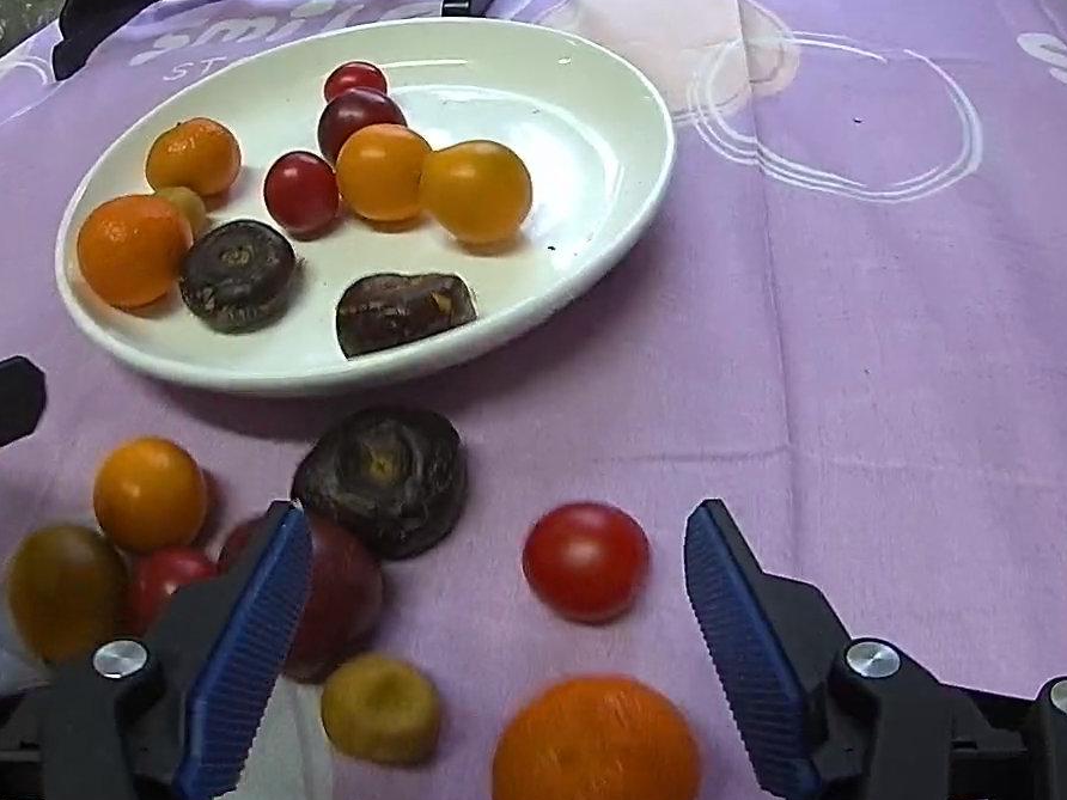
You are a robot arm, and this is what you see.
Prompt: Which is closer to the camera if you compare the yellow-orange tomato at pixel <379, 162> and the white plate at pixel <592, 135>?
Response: the yellow-orange tomato

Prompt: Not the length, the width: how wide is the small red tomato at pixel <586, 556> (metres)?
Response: 0.030 m

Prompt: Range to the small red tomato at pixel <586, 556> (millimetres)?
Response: 167 mm

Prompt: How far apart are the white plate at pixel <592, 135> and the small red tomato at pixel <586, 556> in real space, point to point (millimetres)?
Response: 199 mm

